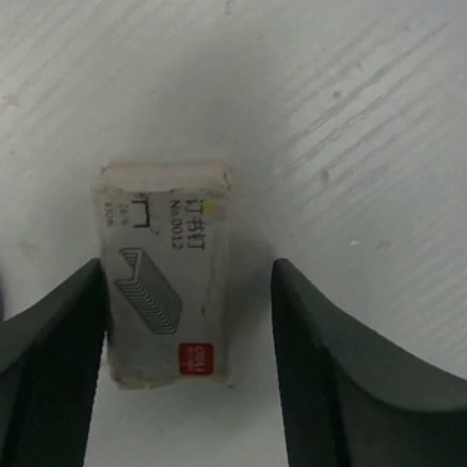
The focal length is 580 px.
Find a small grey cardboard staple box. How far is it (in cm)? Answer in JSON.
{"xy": [161, 230], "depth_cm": 12.9}
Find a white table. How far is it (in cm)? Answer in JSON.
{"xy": [446, 61], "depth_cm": 13.9}
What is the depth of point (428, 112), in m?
0.142
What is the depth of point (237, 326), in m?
0.157
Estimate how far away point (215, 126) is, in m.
0.142
